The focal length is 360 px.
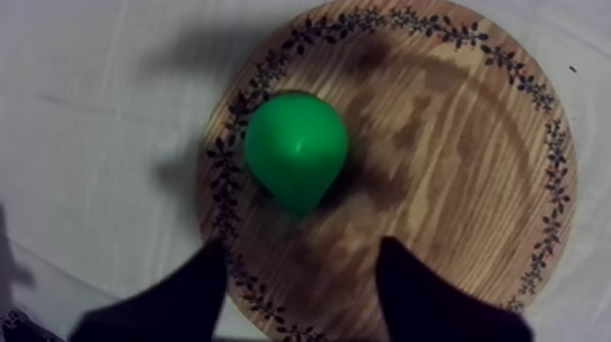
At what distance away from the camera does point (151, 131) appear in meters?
0.26

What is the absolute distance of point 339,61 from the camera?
0.793 ft

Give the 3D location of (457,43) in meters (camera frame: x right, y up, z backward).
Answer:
(0.105, 0.095, -0.234)

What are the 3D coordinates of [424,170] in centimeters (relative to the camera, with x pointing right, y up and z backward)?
(8.0, 0.1, -25.3)

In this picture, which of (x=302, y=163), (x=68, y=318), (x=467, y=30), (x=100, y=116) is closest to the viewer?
(x=302, y=163)

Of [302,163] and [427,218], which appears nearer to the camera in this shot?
[302,163]

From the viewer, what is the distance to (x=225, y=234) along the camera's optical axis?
0.26 m

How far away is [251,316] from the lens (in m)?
0.27

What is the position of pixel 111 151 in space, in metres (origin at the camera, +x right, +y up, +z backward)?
(-0.171, 0.018, -0.262)

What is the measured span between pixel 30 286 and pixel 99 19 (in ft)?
0.97

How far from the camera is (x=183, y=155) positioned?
260mm

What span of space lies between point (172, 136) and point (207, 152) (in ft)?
0.12

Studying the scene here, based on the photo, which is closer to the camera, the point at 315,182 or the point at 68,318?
the point at 315,182

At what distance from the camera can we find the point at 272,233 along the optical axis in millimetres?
261

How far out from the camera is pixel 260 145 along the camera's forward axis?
206 millimetres

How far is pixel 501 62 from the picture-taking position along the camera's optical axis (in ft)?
0.76

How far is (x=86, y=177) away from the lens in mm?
266

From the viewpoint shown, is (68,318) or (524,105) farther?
(68,318)

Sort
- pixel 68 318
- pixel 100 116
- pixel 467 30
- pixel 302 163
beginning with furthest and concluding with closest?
1. pixel 68 318
2. pixel 100 116
3. pixel 467 30
4. pixel 302 163

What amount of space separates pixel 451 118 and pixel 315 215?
0.406ft

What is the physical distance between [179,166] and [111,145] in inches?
2.67

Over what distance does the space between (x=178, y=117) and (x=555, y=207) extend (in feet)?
1.03

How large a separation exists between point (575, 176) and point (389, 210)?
166mm
